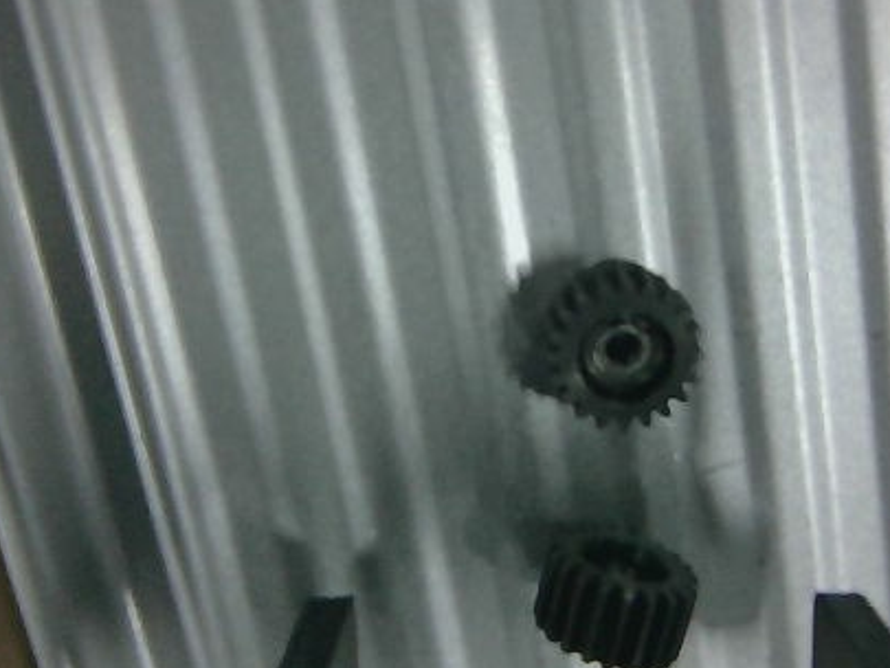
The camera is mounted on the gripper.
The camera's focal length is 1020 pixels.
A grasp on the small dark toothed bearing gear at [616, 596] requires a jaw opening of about 2.1 centimeters.
